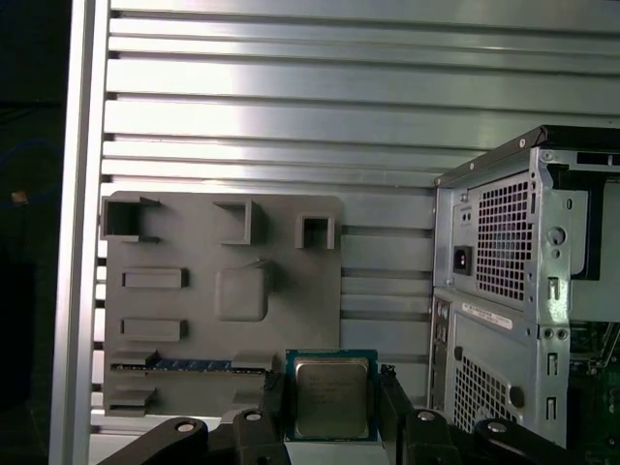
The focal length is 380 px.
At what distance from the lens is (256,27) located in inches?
14.47

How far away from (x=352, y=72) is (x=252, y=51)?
0.322 feet

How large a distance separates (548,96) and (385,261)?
0.741 feet

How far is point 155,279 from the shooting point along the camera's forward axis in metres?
0.347

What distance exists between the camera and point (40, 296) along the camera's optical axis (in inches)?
47.13

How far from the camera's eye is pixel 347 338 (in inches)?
14.23

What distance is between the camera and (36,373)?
119.2 cm

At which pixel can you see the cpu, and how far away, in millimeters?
(331, 392), 151 millimeters

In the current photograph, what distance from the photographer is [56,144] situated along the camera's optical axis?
3.967 feet

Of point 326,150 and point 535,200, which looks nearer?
point 535,200

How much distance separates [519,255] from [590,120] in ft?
0.760

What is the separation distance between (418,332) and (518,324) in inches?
6.34

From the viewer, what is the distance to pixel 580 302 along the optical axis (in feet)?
0.672

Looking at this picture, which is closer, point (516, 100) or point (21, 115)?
point (516, 100)

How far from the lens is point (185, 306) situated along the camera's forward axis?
356mm

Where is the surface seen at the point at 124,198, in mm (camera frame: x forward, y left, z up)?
(323, 157, 33)

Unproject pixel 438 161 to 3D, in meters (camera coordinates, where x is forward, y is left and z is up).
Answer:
(0.365, -0.122, 0.073)

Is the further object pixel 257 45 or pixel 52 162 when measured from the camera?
pixel 52 162
